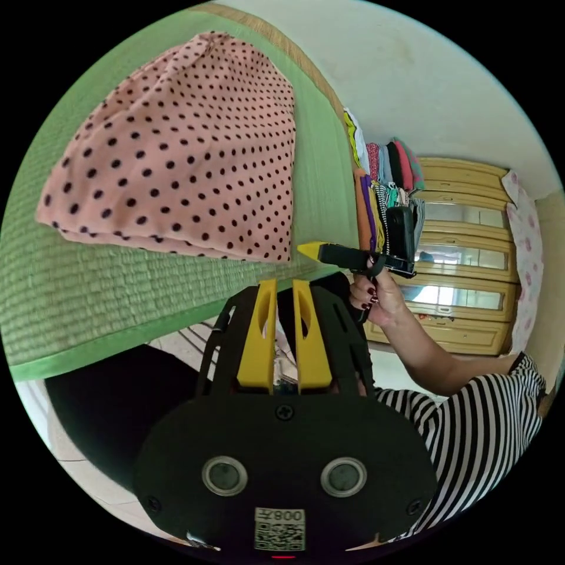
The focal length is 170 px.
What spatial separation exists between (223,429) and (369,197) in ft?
2.660

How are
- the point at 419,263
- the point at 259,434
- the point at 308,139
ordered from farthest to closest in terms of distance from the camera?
the point at 419,263 → the point at 308,139 → the point at 259,434

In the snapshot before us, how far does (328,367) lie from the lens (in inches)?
2.69

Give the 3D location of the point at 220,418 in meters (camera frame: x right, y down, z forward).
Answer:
(-0.022, 0.044, 0.044)

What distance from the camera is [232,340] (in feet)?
0.259

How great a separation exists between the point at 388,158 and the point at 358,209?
0.699 meters

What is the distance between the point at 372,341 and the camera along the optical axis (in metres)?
1.500

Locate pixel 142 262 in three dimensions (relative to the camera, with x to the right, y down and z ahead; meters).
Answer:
(-0.110, -0.019, 0.099)

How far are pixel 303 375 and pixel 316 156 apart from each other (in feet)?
1.346

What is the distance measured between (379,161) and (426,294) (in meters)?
1.148

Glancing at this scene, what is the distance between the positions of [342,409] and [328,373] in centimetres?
2.0

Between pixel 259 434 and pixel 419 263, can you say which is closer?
pixel 259 434

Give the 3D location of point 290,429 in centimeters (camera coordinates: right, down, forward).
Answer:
(0.2, 4.5, 4.2)

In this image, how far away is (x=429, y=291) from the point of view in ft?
3.704

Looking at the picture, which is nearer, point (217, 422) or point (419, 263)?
point (217, 422)

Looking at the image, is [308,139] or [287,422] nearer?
[287,422]

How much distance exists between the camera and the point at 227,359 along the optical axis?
0.230 ft

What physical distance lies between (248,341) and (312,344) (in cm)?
3.1

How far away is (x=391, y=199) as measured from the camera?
573 mm

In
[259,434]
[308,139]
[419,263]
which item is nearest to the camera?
[259,434]

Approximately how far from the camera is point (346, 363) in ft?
0.225

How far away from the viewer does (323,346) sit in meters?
0.077

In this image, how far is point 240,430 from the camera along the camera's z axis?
0.041 meters
